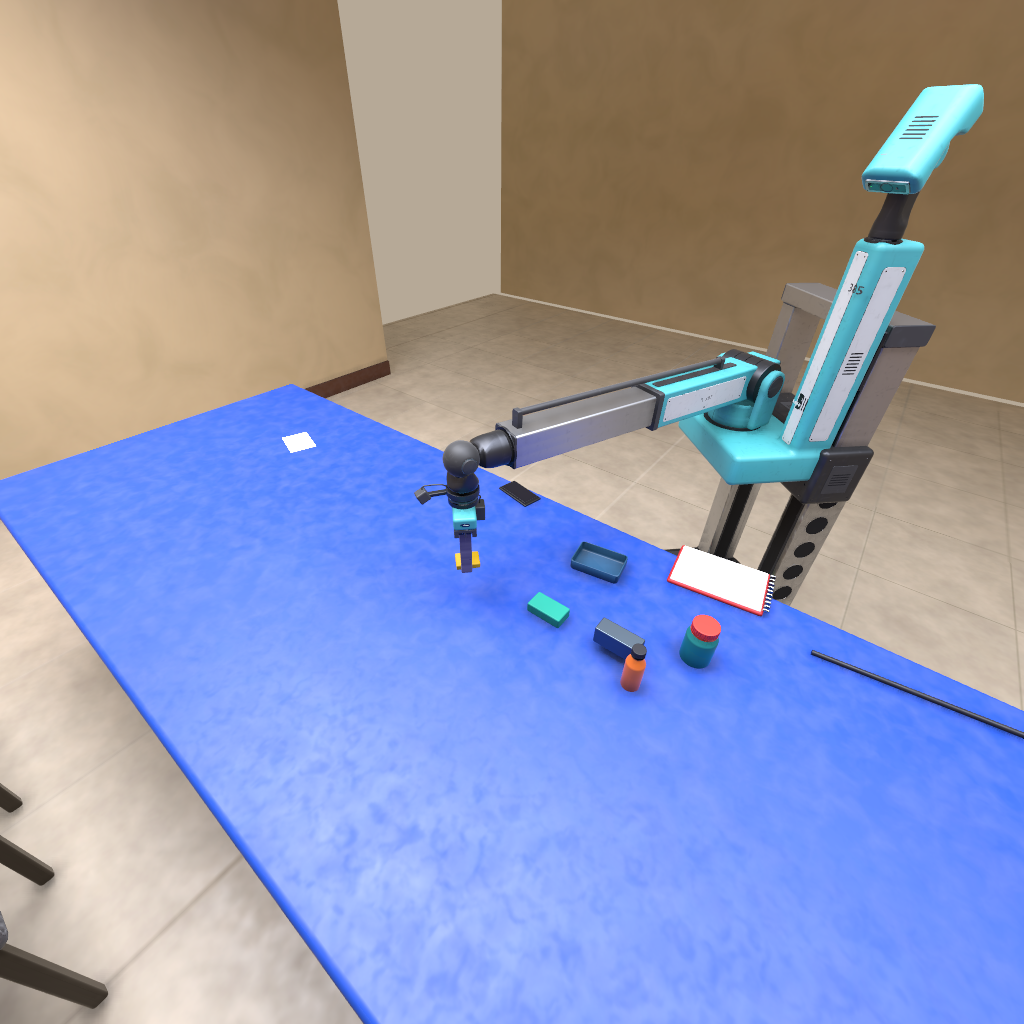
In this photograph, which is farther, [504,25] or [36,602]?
[504,25]

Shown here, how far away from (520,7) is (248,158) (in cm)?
403.3

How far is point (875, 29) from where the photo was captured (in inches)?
140.09

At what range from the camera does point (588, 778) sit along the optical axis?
851mm

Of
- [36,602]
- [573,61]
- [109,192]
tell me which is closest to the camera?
[36,602]

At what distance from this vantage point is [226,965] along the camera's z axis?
119.3 cm

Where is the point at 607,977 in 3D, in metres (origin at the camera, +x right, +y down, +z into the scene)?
(0.128, 0.623, 0.647)

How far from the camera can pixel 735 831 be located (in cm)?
78.9

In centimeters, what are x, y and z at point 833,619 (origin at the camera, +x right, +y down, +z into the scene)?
(140.5, 47.0, 211.2)

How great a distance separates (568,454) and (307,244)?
2278 millimetres

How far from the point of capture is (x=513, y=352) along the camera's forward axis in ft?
15.614

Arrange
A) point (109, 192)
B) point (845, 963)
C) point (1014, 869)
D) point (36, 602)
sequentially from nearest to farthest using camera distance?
1. point (845, 963)
2. point (1014, 869)
3. point (36, 602)
4. point (109, 192)

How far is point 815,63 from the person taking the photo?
12.550 ft

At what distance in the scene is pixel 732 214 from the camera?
15.175ft

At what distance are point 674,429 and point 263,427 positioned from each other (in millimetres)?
2717

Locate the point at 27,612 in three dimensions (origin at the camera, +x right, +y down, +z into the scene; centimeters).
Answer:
(-206.7, 42.9, 206.2)

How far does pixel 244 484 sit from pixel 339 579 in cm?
59.6

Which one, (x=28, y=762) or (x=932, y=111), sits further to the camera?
(x=28, y=762)

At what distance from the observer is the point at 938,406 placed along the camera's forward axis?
154.37 inches

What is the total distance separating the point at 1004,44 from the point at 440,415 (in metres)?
4.561

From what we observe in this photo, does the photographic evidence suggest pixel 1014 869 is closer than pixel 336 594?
Yes

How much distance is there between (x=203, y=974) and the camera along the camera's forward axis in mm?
1179

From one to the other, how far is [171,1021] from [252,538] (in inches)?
44.41
